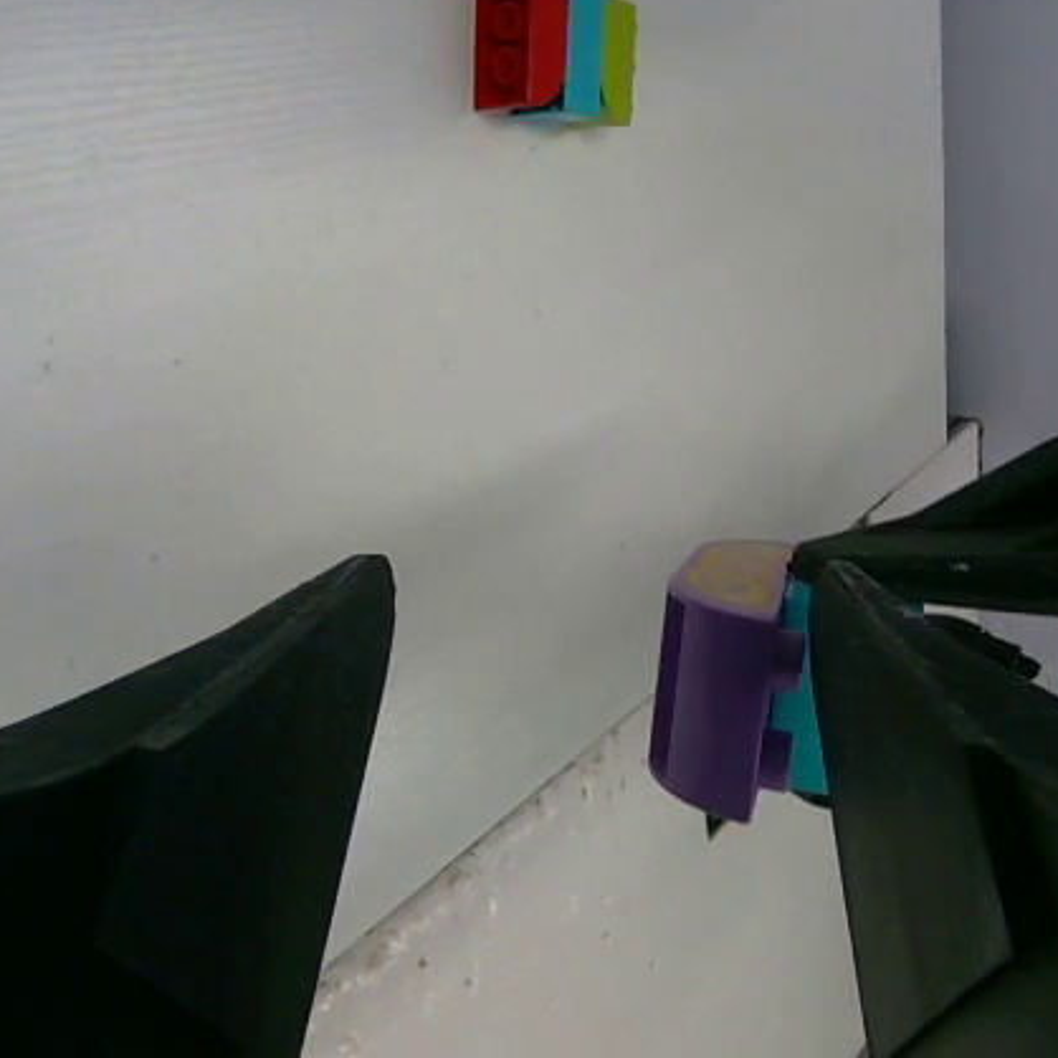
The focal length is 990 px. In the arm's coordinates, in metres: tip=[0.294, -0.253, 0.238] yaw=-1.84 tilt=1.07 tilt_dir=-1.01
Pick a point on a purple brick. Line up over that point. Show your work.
Purple brick: at (717, 679)
Where the gripper would land: (40, 441)
Offset right in the image: about 0.008 m
Offset up in the image: about -0.013 m
Image right, in the arm's axes = (cos(yaw), sin(yaw)) = (cos(-1.84), sin(-1.84)) = (-0.266, -0.964)
Image up, in the arm's axes = (-sin(yaw), cos(yaw)) = (0.964, -0.266)
Move = offset right * image right + offset up * image up = 0.008 * (-0.266, -0.964) + (-0.013) * (0.964, -0.266) = (-0.015, -0.004) m
Goal = tip + move = (0.294, -0.253) + (-0.015, -0.004) = (0.279, -0.257) m
Distance to move = sqrt((-0.015)^2 + (-0.004)^2) = 0.016 m
Already lined up (within 0.02 m)? 0.016 < 0.02, so yes
